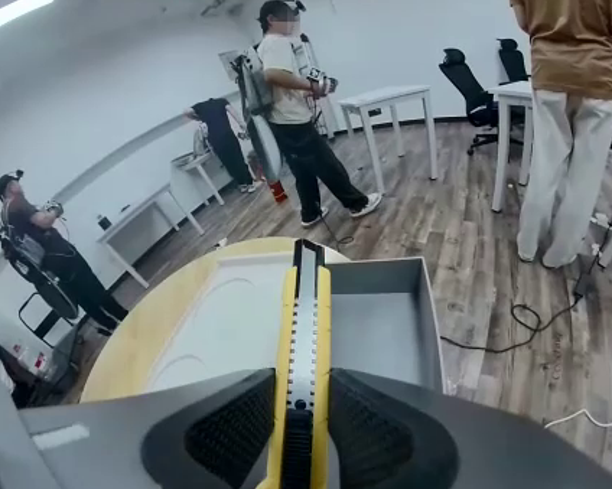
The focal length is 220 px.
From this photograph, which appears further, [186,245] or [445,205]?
[186,245]

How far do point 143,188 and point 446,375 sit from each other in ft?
11.290

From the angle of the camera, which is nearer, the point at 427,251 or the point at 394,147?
the point at 427,251

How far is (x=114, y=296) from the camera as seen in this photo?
7.084 ft

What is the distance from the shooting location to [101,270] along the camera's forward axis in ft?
7.047

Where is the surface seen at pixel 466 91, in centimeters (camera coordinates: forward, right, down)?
(143.3, 136.8, -134.5)

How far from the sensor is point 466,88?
142.4 cm

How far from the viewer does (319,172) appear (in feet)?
4.336

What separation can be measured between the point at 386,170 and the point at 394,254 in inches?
43.36

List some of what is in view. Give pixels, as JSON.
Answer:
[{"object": "yellow utility knife", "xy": [303, 322]}, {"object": "open grey box", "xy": [384, 325]}]

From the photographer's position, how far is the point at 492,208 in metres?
1.073

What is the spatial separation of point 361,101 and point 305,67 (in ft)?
7.676

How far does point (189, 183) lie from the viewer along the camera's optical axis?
2864 millimetres

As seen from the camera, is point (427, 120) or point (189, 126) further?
point (189, 126)

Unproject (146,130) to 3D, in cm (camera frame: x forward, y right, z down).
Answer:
(232.1, -205.4, -152.4)

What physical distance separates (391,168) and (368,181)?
11.81 inches

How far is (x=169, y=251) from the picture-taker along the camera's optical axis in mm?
2380

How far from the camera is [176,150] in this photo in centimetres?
271.8
